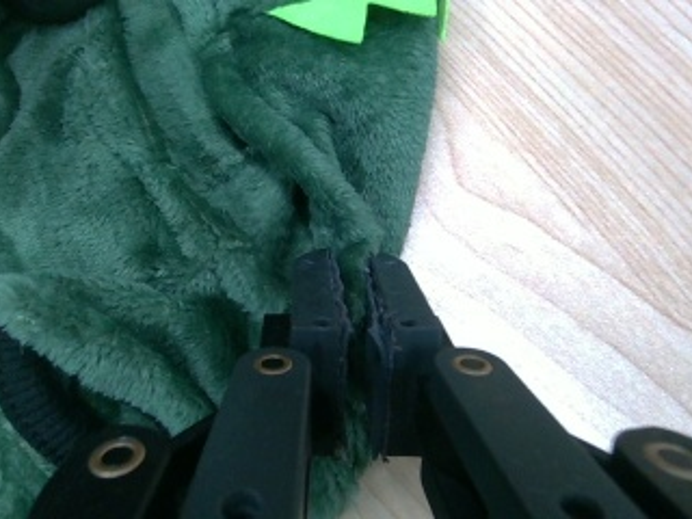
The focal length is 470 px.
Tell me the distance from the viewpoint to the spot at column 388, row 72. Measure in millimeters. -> Looks like 104 millimeters.
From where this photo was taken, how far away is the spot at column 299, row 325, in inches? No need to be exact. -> The camera is 3 inches from the spot at column 299, row 325.
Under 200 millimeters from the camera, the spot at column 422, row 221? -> Yep
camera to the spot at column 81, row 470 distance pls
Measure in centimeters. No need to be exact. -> Around 5 centimeters.
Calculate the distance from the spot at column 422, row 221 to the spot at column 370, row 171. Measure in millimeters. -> 24 millimeters or so.
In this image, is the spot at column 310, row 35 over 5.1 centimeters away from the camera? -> Yep
